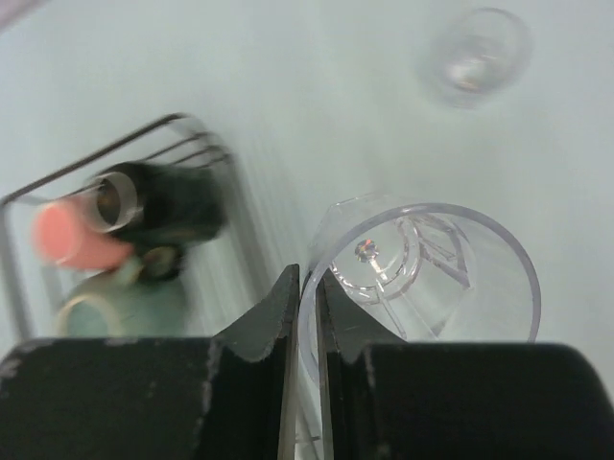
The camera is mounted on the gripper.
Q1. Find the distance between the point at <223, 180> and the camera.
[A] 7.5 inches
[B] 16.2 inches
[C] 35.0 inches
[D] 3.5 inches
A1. B

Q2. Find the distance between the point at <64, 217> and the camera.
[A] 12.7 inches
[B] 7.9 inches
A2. A

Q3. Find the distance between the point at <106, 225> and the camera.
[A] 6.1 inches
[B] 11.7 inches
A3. B

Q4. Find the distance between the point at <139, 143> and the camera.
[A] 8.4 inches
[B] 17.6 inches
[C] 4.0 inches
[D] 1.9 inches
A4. B

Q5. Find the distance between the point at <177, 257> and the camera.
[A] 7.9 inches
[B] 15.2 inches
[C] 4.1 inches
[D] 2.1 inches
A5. B

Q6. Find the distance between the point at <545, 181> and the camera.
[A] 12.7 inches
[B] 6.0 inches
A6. A

